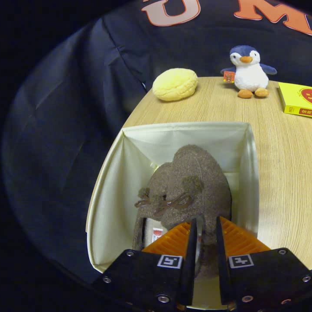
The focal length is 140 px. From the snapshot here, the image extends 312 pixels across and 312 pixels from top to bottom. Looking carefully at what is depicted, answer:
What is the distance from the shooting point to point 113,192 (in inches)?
8.77

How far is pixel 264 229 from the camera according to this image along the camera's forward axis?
0.591 ft

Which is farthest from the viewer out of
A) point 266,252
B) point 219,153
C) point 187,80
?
point 187,80

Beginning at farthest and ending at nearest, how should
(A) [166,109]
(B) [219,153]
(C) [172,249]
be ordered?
(A) [166,109], (B) [219,153], (C) [172,249]

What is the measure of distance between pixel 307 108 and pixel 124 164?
51.0 cm

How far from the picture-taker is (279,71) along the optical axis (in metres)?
0.344

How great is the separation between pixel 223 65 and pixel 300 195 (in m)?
0.730

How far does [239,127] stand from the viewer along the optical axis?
0.496 ft

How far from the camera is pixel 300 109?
232 millimetres

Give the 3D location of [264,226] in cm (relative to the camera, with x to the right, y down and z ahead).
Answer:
(19.5, 16.3, 18.3)

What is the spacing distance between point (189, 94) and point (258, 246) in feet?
1.710

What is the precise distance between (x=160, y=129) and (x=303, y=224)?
14.01 inches

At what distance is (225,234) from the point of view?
0.292 feet

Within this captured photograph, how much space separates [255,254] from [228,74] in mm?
544

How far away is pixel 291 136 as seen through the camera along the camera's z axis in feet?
0.793

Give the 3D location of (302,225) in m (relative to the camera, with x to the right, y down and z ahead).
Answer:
(0.275, 0.169, 0.134)

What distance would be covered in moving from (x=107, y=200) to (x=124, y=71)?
917 mm

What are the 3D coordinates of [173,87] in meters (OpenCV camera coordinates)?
(0.041, -0.261, 0.427)

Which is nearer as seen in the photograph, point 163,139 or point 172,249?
point 172,249

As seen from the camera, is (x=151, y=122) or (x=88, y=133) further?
(x=88, y=133)

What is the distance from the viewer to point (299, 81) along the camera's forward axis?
0.992 ft

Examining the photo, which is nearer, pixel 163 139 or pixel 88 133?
pixel 163 139

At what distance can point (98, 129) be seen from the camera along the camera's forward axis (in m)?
0.885
